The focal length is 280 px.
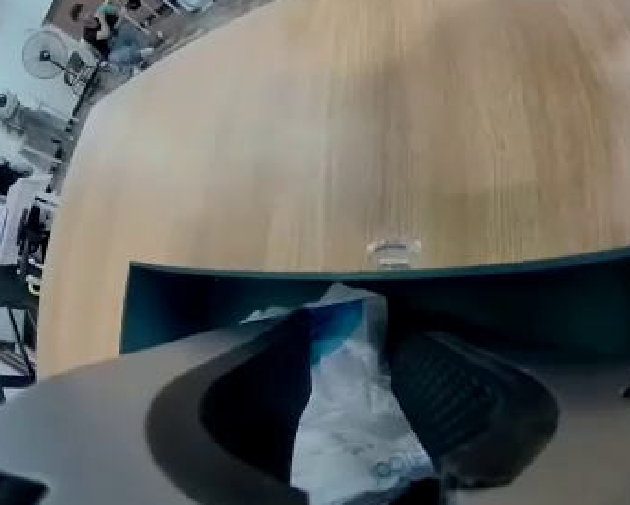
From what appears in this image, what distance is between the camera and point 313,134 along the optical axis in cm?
17.3

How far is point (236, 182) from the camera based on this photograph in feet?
0.67

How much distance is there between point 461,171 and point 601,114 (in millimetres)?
83

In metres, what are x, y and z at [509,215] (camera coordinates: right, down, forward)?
(0.090, -0.013, 0.110)

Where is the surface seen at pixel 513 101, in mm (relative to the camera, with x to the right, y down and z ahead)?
(105, -76, 108)

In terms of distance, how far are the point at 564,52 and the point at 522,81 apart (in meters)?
0.04

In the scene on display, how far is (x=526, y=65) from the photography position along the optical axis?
4.04 inches

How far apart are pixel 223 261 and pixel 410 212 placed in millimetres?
134

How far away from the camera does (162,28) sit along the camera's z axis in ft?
8.45

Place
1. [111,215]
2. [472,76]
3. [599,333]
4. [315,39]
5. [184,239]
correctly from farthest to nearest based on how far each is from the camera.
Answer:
[111,215] > [184,239] > [315,39] > [472,76] > [599,333]

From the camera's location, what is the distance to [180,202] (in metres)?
0.24

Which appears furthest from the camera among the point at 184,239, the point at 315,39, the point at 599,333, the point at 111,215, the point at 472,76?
the point at 111,215

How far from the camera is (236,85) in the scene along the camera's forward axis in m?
0.23

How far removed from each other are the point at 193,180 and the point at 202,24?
9.439 ft

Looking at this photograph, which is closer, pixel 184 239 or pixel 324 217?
pixel 324 217

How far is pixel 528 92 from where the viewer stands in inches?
4.07

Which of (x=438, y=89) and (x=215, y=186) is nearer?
(x=438, y=89)

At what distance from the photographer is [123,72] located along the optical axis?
290.5cm

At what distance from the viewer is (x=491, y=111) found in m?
0.12

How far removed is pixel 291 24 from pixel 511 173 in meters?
0.23

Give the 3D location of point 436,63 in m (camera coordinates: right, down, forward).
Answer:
(0.073, -0.113, 0.131)

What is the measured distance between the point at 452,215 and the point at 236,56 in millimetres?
264

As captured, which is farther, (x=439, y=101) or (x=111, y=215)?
(x=111, y=215)
